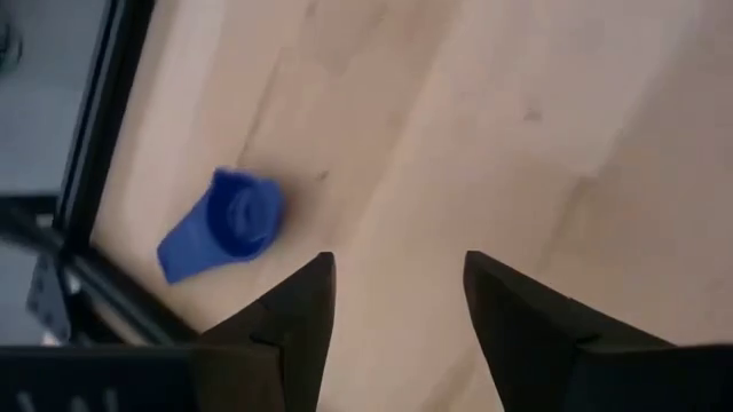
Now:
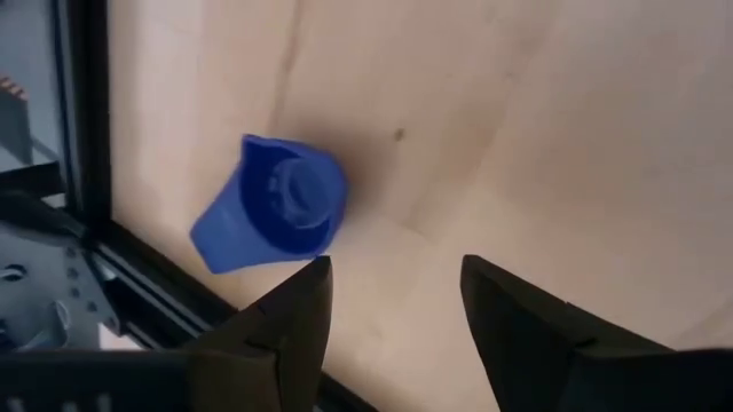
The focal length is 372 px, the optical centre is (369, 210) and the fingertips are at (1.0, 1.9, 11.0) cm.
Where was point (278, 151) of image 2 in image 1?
[240, 183]
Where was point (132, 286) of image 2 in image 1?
[95, 297]
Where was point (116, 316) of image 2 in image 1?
[69, 327]
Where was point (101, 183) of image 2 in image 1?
[89, 212]
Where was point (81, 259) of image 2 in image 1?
[53, 271]
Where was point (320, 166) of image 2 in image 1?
[268, 190]
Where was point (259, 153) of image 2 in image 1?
[225, 183]
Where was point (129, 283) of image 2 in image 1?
[94, 294]
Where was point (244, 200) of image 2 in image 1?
[208, 217]
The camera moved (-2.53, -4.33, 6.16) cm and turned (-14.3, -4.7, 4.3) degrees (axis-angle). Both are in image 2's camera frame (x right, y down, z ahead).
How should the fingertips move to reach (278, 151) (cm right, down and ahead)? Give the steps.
In image 1: (240, 183)
Lens distortion: small
Without the rotation = (240, 183) rotated by (14.3, 4.7, -4.3) degrees = (263, 97)
Shift in y = 97 - 151 = -54 px
Pixels from centre = 97 - 210 = -113 px
Depth = (focal length · move down - pixels from centre · move ahead) / shift = (372 · (-4.33) - (-113) · 6.16) / (-54) = (-1610.76 - (-696.08)) / (-54) = -914.68 / (-54) = 16.9 cm
Right of the camera = (x - centre x) · depth / focal length = (278 - 369) · 16.9 / 372 = -4.1 cm
Down from the camera = (y - centre y) · depth / focal length = (151 - 210) · 16.9 / 372 = -2.7 cm
From the fingertips = (right, down, depth) - fingertips = (-4.1, -2.7, 16.9) - (1.0, 1.9, 11.0) = (-5.1, -4.6, 5.9) cm
Would the fingertips close on that exact spot? no
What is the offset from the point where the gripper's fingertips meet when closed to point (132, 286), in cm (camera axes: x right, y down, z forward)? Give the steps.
In image 1: (95, 297)
Lens distortion: small
Without the rotation = (95, 297) rotated by (14.3, 4.7, -4.3) degrees = (150, 218)
Shift in y = 218 - 286 = -68 px
Pixels from centre = 218 - 210 = 8 px
Depth = (focal length · move down - pixels from centre · move ahead) / shift = (372 · (-4.33) - 8 · 6.16) / (-68) = (-1610.76 - 49.28) / (-68) = -1660.04 / (-68) = 24.4 cm
Right of the camera ≈ -15.8 cm
Down from the camera ≈ 5.1 cm
From the fingertips = (right, down, depth) - fingertips = (-15.8, 5.1, 24.4) - (1.0, 1.9, 11.0) = (-16.8, 3.2, 13.4) cm
Would the fingertips close on that exact spot? no
